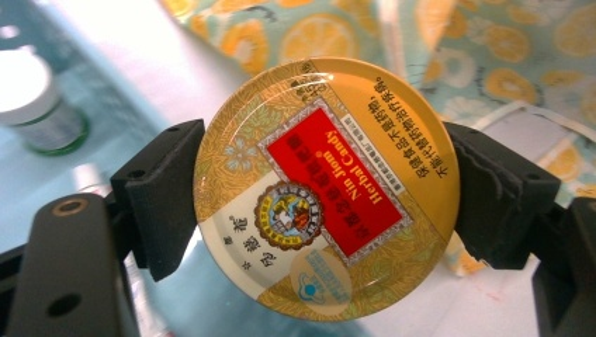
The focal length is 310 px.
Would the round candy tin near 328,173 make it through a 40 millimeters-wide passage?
No.
